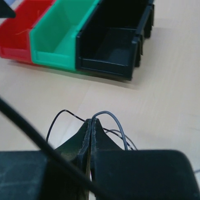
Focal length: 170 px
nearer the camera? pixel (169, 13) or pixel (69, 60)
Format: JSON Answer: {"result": "pixel (69, 60)"}
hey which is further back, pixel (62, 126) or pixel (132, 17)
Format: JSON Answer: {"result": "pixel (132, 17)"}
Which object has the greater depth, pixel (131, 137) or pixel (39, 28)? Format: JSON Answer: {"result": "pixel (39, 28)"}
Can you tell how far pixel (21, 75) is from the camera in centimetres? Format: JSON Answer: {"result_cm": 41.3}
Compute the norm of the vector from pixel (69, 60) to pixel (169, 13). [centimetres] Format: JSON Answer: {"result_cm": 28.2}
